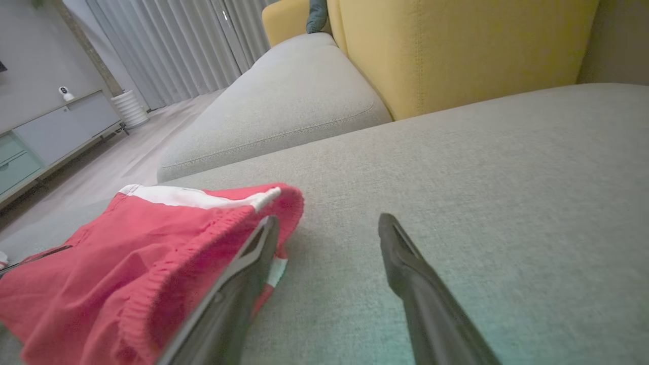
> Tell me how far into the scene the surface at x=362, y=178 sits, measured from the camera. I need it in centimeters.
Its depth is about 22.7 centimeters.
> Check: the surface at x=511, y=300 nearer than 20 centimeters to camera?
Yes
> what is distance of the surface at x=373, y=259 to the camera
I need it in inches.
The surface at x=373, y=259 sits about 6.1 inches away.
